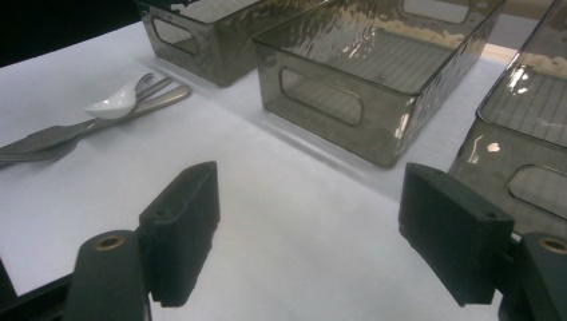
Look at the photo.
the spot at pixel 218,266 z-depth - 7.7 inches
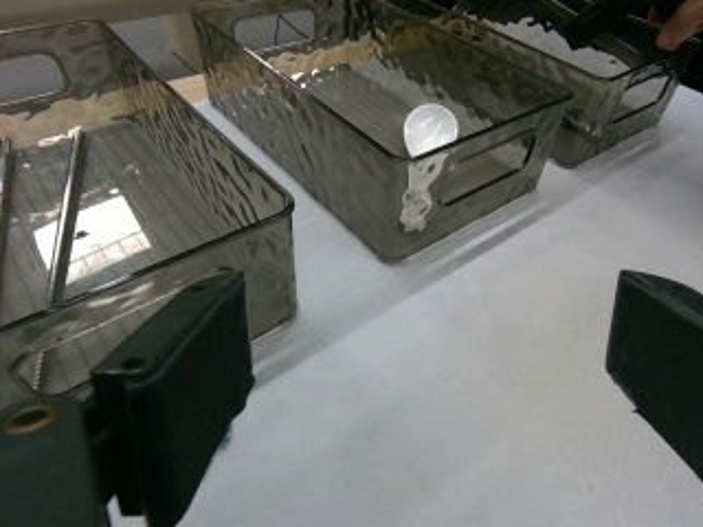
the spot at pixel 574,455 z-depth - 8.2 inches
